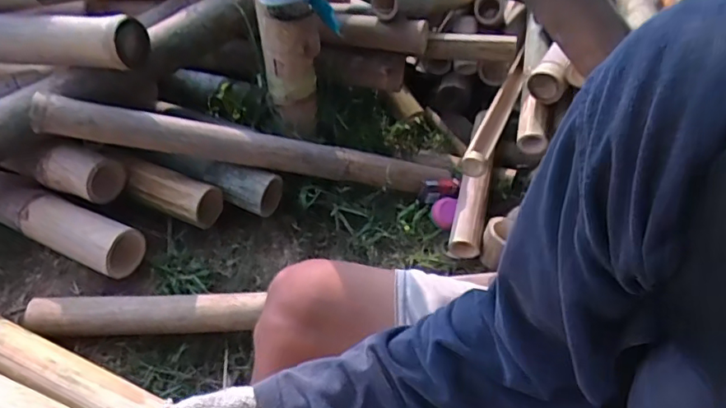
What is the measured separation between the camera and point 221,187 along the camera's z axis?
3.244 feet

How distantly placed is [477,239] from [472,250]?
2.8 cm

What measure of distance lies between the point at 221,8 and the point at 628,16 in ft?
2.597

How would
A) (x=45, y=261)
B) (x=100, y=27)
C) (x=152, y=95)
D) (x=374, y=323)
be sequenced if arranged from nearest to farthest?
1. (x=374, y=323)
2. (x=100, y=27)
3. (x=45, y=261)
4. (x=152, y=95)

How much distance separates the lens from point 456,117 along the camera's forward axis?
4.189 feet

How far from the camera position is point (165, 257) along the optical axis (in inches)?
36.93

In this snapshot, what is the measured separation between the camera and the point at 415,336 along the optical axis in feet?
1.471

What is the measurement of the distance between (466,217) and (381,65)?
386 mm

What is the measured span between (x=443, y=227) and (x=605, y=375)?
2.451 feet

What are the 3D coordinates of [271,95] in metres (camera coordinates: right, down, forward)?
(-0.185, -0.220, 1.061)

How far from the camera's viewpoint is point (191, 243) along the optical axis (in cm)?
98.3

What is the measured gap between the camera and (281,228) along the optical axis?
1.024m

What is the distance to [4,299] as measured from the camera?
0.869 metres

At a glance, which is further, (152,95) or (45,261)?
(152,95)

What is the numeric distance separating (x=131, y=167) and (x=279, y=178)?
282 millimetres

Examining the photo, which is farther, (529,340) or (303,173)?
(303,173)

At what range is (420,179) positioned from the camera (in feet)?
3.575

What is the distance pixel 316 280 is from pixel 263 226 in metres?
0.450

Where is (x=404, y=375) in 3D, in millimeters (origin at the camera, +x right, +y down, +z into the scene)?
(35, 143, 437)

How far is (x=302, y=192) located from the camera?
1003mm

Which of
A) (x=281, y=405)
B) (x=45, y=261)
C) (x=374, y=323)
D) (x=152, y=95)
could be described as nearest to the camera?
(x=281, y=405)

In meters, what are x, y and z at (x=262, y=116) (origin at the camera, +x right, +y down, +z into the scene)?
(-0.214, -0.186, 1.114)

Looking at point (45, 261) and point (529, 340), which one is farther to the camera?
point (45, 261)
